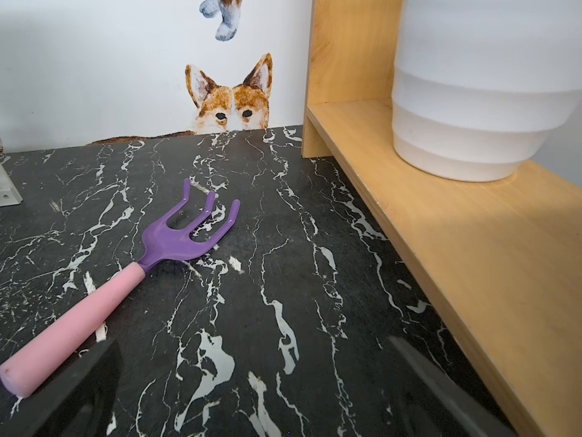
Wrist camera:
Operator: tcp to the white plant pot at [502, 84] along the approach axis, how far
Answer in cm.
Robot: around 11 centimeters
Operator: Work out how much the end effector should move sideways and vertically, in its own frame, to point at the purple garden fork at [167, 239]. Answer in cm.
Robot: 8 centimeters left; 7 centimeters down
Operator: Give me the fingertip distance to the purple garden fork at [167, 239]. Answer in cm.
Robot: around 20 centimeters
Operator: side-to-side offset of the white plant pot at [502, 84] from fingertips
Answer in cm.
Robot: 14 centimeters right
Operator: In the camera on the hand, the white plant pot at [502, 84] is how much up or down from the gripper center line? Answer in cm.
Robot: 7 centimeters up
